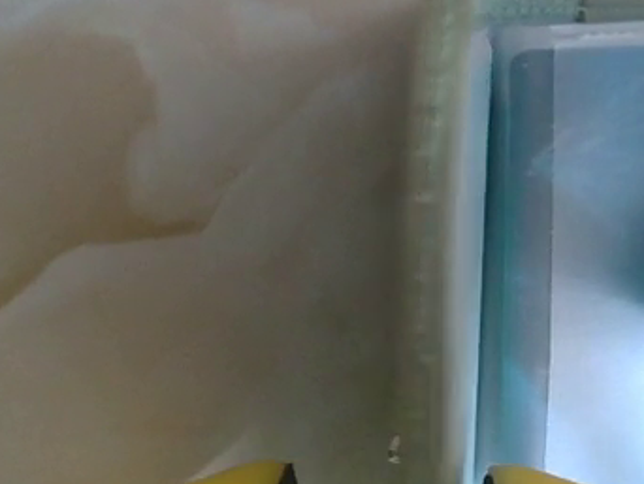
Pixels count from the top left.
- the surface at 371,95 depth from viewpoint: 108 millimeters.
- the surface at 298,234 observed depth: 105 millimeters.
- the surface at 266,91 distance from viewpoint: 96 millimeters.
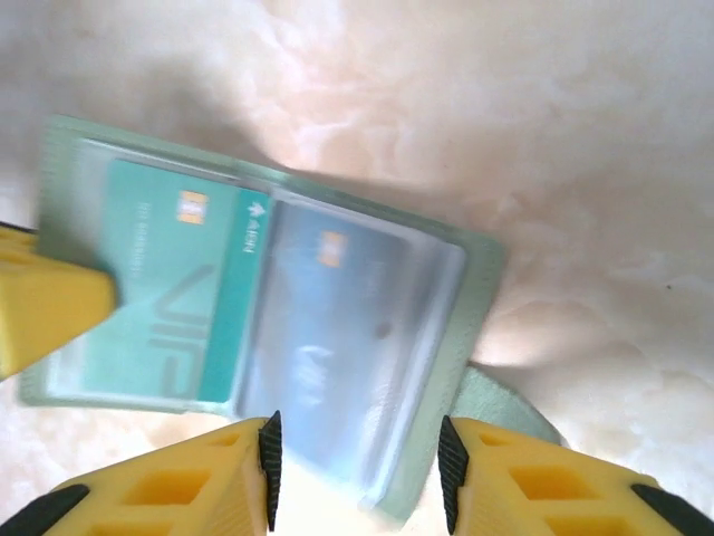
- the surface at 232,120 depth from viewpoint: 169 millimeters.
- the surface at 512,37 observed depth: 125 millimeters.
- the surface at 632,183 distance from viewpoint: 117 millimeters.
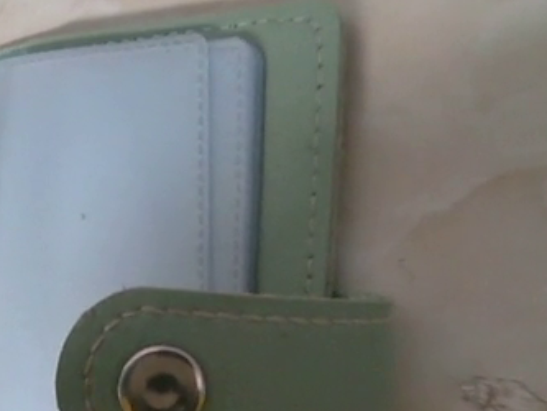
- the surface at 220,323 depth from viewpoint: 77 millimeters.
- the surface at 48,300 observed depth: 107 millimeters.
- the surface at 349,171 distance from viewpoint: 98 millimeters.
